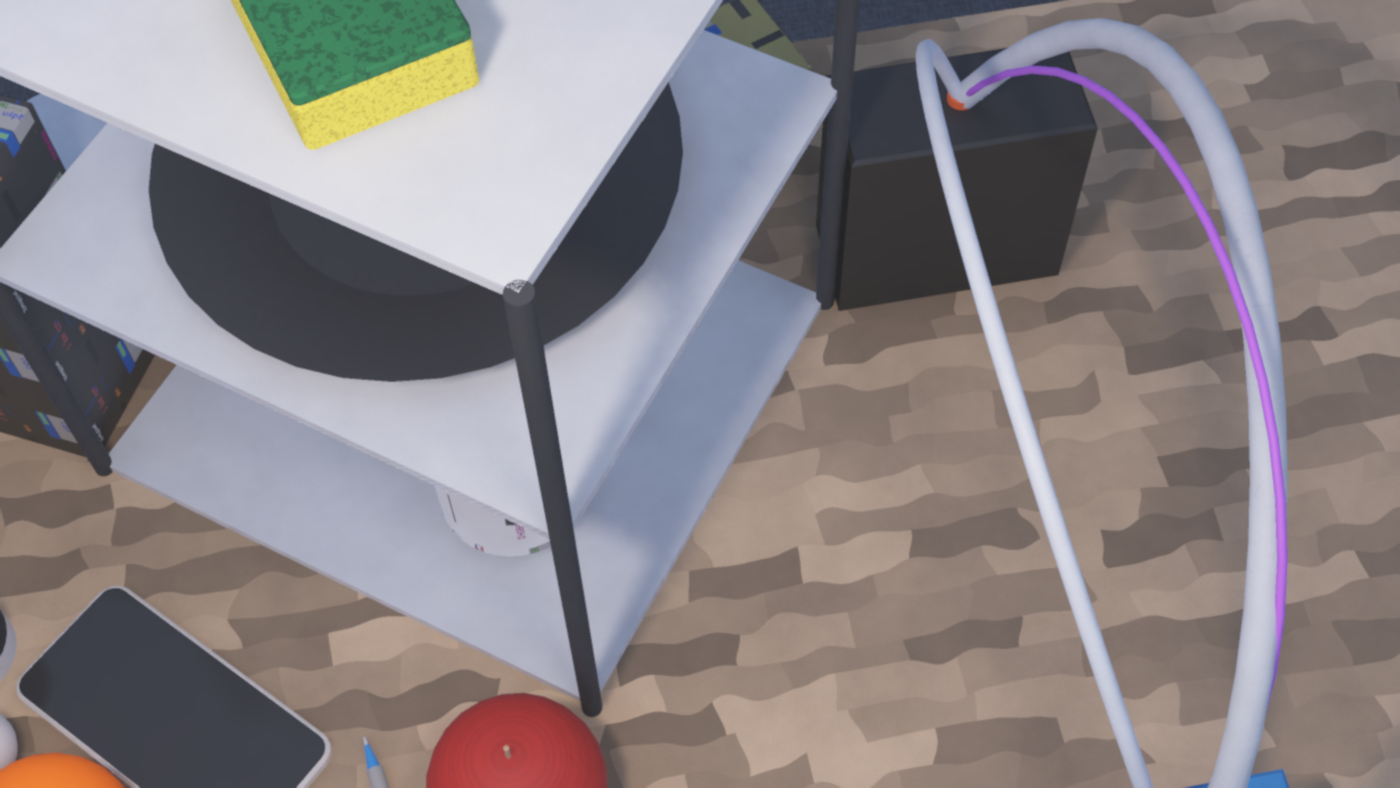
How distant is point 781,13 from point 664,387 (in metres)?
1.286

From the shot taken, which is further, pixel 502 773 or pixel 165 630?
pixel 165 630

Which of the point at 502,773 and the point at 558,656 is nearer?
the point at 502,773

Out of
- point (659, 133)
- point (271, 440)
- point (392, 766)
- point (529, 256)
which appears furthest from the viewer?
point (271, 440)

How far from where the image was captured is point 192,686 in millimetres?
931

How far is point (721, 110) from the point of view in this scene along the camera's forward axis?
0.880m

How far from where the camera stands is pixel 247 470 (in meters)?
0.995

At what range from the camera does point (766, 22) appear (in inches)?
41.98

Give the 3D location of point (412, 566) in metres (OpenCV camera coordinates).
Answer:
(-0.148, 0.089, 0.965)

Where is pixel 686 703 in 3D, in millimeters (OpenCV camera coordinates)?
(-7, 153, 931)

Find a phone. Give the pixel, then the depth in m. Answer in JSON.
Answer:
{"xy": [166, 705], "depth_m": 0.926}

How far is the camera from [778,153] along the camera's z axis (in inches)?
34.13

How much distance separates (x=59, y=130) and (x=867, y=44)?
474 millimetres

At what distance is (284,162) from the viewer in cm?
63.9

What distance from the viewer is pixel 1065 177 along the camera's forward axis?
3.193 ft

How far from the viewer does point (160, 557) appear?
38.42 inches

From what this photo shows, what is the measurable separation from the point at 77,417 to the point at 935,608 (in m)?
0.445

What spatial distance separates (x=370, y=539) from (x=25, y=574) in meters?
0.179
